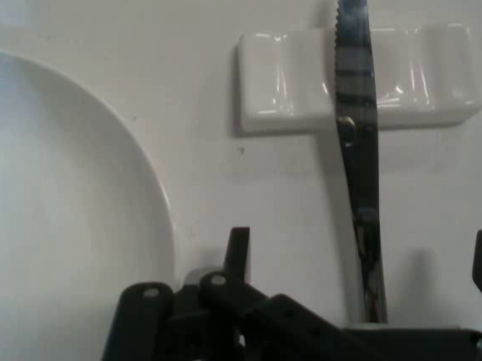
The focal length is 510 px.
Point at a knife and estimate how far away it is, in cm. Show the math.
Location: (355, 72)
Edge pixels: (339, 141), (378, 139)
Size in pixels = sqrt((378 - 339)^2 + (141 - 139)^2) = 39 px
Real size ≈ 1.6 cm
Depth = focal length * real size / size in pixels = 510 * 1.6 / 39 = 20.9 cm
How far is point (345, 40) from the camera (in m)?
0.209
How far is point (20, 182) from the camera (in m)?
0.211
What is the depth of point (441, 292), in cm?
21.5
